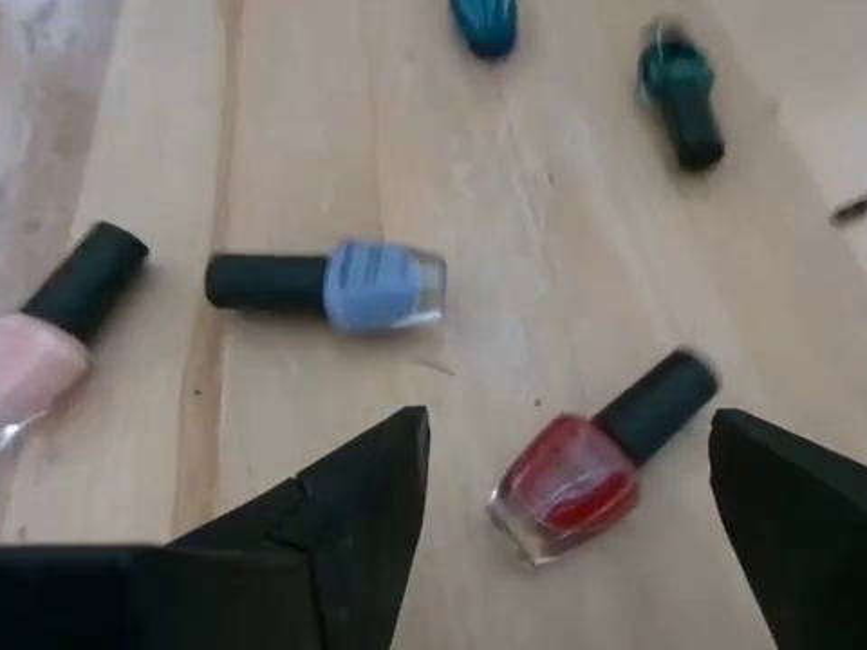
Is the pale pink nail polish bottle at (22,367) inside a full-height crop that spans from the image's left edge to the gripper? Yes.
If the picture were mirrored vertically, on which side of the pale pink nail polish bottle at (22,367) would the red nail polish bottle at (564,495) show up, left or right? Right.
